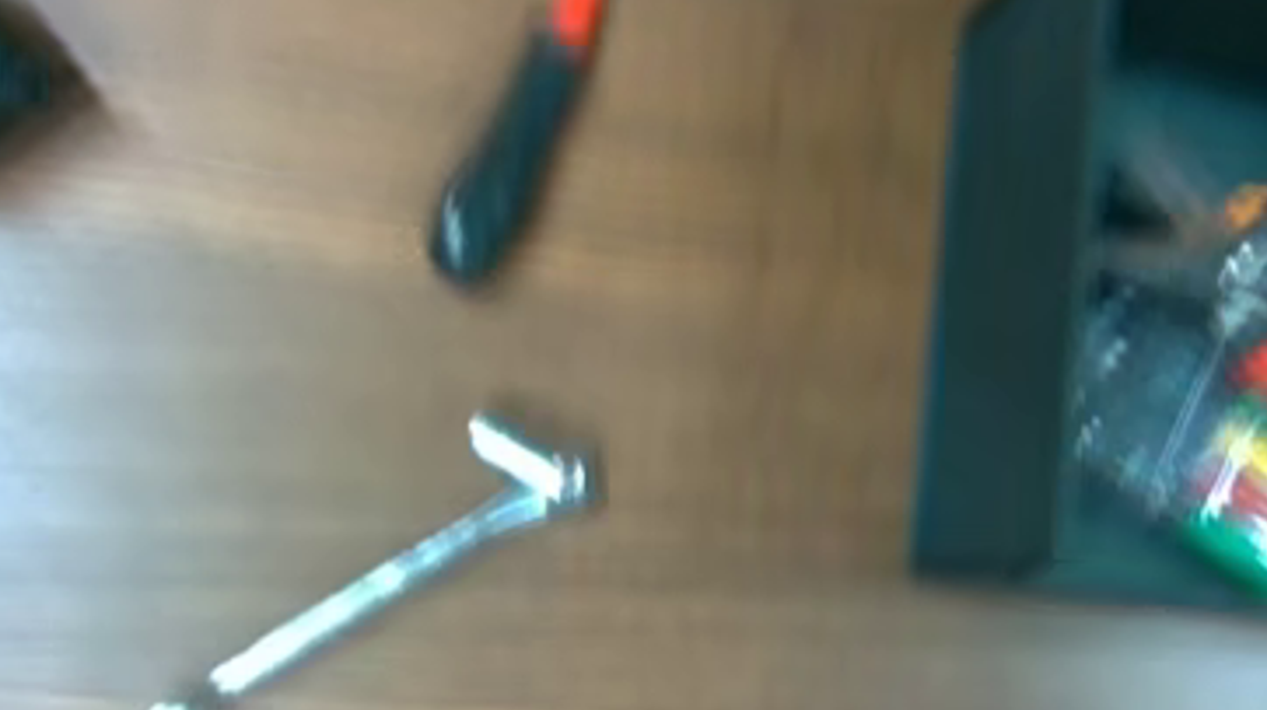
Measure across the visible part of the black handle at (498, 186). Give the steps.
Actual size ≈ 7.2 cm
Edge pixels: (448, 274), (575, 52)
Size in pixels = √((575 − 448)² + (274 − 52)²) = 256 px
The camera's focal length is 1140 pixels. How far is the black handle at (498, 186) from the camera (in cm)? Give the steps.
Depth = focal length × actual size / size in pixels = 1140 × 7.2 / 256 = 32.1 cm
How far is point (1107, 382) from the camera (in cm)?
35.1
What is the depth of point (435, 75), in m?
0.317
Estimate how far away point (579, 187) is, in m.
0.325
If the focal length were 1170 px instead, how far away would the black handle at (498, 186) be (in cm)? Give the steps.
Depth = focal length × actual size / size in pixels = 1170 × 7.2 / 256 = 32.9 cm
